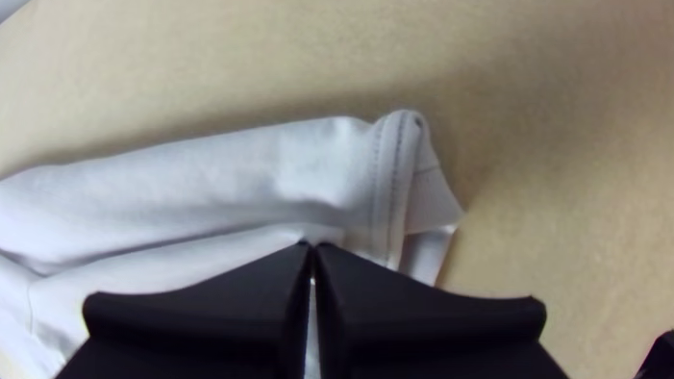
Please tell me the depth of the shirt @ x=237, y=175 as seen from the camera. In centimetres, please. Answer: 11.4 centimetres.
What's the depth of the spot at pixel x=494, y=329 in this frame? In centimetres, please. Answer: 3.9 centimetres.
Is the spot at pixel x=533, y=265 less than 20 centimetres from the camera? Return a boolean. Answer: True
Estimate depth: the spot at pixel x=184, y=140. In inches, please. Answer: 4.8 inches.
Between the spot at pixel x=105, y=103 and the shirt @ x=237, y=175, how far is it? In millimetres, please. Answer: 100 millimetres.
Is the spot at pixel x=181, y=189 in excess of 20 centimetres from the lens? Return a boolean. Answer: False
